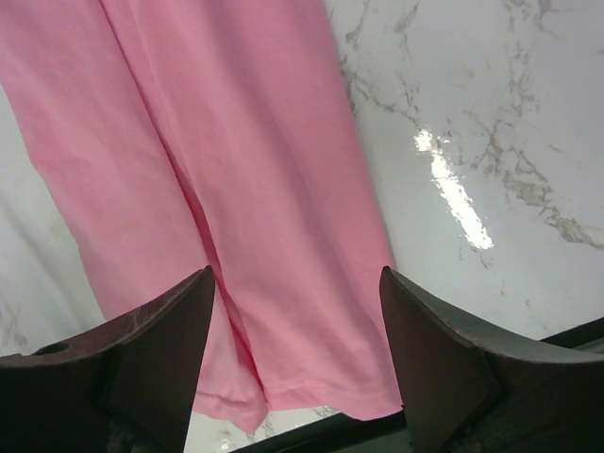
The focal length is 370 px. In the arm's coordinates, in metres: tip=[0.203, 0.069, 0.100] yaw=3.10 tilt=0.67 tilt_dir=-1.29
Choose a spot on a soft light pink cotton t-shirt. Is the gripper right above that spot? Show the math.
Soft light pink cotton t-shirt: at (187, 125)
Where the gripper would land: (331, 227)
Offset right in the image ≈ -0.095 m
Offset up in the image ≈ 0.065 m
Image right, in the arm's axes = (cos(yaw), sin(yaw)) = (cos(3.10), sin(3.10)) = (-0.999, 0.042)
Image up, in the arm's axes = (-sin(yaw), cos(yaw)) = (-0.042, -0.999)
Move = offset right × image right + offset up × image up = -0.095 × (-0.999, 0.042) + 0.065 × (-0.042, -0.999) = (0.092, -0.069) m
Goal = tip + move = (0.203, 0.069) + (0.092, -0.069) = (0.295, 0.000) m
Length of the move = √(0.092² + (-0.069)²) = 0.115 m
Lined up (within 0.02 m)? 0.115 ≥ 0.02, so no
